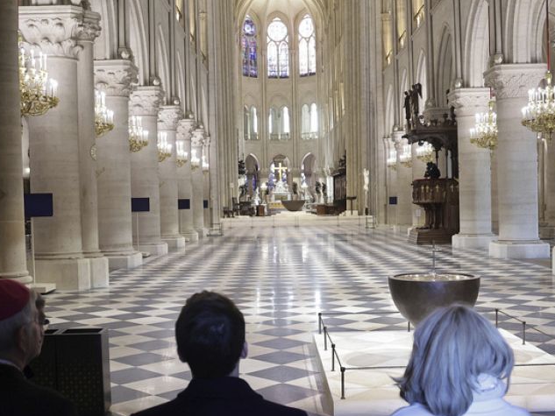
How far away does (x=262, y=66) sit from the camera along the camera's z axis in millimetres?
76179

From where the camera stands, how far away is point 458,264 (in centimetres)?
1610

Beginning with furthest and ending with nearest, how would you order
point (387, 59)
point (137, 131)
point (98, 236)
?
point (387, 59), point (137, 131), point (98, 236)

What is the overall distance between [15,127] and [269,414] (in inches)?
333

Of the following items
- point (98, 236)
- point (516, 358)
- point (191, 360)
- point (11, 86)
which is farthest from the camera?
point (98, 236)

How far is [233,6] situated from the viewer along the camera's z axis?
193 feet

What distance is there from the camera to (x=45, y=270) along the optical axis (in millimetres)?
13128

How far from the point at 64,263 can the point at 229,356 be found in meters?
11.6

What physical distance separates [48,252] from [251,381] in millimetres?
7694

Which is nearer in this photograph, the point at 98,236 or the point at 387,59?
the point at 98,236

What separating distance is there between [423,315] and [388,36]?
31539 millimetres

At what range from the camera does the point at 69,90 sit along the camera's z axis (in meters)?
13.3

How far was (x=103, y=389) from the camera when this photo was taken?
5.55m

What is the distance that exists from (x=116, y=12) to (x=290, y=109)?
197 ft

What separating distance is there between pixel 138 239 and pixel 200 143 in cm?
1299

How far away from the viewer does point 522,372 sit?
6264mm

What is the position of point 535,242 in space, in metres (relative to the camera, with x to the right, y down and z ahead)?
(6.49, 0.86, 18.27)

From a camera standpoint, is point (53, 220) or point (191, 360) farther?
point (53, 220)

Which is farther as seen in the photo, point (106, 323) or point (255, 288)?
point (255, 288)

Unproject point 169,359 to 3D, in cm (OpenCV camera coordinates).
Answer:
(-111, 156, 746)

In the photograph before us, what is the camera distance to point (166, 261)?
18.7 meters

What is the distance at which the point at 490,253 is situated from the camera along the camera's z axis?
1852 centimetres

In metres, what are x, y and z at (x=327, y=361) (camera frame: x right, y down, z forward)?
(0.47, 1.45, 6.85)
